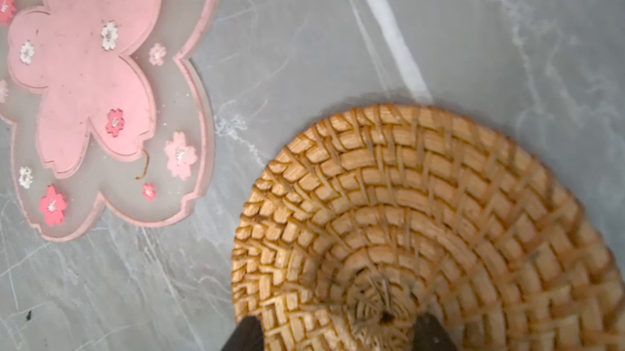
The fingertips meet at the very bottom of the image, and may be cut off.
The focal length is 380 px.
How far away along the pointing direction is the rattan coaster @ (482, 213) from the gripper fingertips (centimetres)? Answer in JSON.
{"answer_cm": 1.1}

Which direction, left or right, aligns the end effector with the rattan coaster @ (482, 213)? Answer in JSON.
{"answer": "right"}

